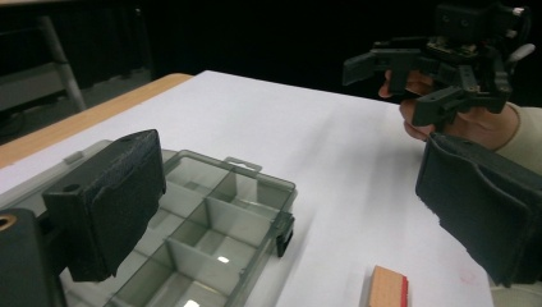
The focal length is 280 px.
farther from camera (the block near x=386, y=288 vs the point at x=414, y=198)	point at x=414, y=198
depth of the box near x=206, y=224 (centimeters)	25
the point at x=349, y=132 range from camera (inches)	17
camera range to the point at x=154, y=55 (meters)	1.46
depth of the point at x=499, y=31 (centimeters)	24
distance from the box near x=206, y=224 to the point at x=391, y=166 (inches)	9
